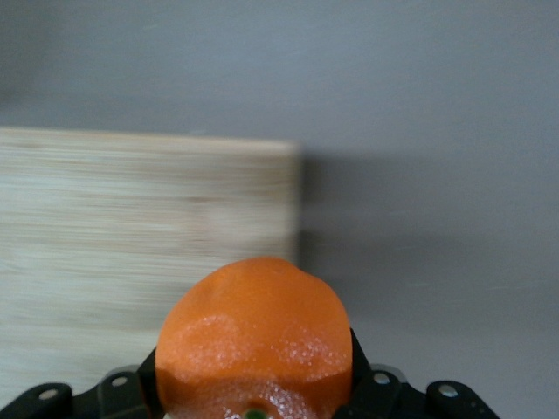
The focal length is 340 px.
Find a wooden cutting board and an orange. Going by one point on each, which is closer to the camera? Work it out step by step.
Wooden cutting board: pixel (115, 220), depth ≈ 20.3 cm
Orange: pixel (255, 342), depth ≈ 10.6 cm
Depths: 10.6 < 20.3
Closer: orange
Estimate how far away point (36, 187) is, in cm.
19.7
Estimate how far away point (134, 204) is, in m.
0.200
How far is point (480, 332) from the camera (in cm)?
23.7
